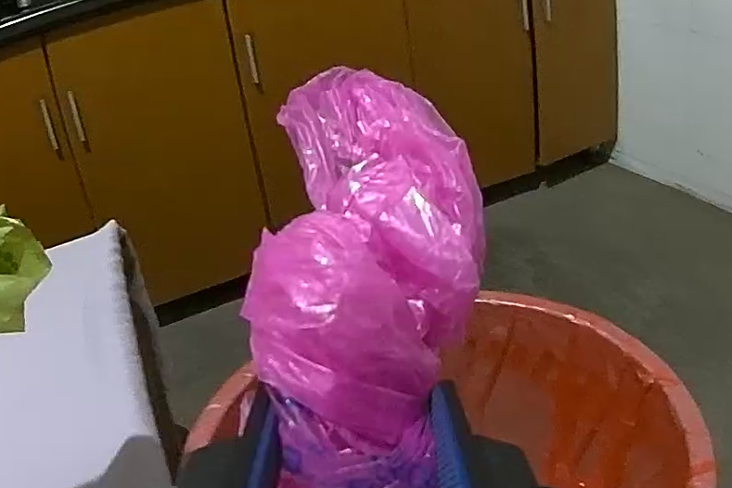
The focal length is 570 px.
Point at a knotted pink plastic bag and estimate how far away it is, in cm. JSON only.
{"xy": [358, 293], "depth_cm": 10.7}
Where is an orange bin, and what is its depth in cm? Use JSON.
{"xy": [605, 423], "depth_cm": 33.2}
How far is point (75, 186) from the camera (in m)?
1.064
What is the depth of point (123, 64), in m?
1.013
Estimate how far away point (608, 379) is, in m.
0.324
